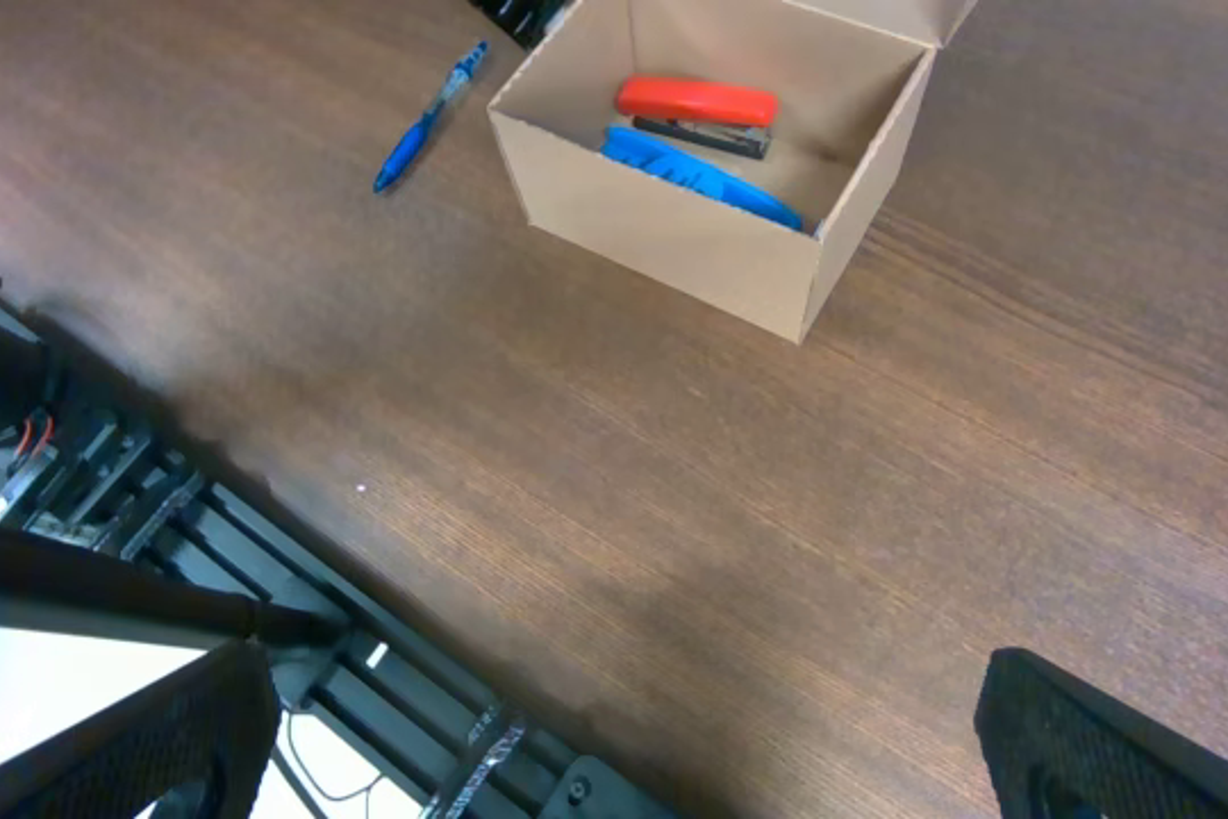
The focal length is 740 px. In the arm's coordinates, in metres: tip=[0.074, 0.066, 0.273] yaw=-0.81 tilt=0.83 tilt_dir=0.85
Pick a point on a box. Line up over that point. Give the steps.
Box: at (831, 53)
Going straight down, the gripper lands at: (694, 706)
Offset right in the image ≈ 0.089 m
Offset up in the image ≈ 0.335 m
Image right, in the arm's axes = (cos(yaw), sin(yaw)) = (cos(-0.81), sin(-0.81)) = (0.689, -0.724)
Image up, in the arm's axes = (-sin(yaw), cos(yaw)) = (0.724, 0.689)
Move = offset right × image right + offset up × image up = 0.089 × (0.689, -0.724) + 0.335 × (0.724, 0.689) = (0.304, 0.166) m
Goal = tip + move = (0.074, 0.066) + (0.304, 0.166) = (0.378, 0.232) m
Length of the move = √(0.304² + 0.166²) = 0.346 m
Lined up to begin with (within 0.02 m)? 0.346 ≥ 0.02, so no
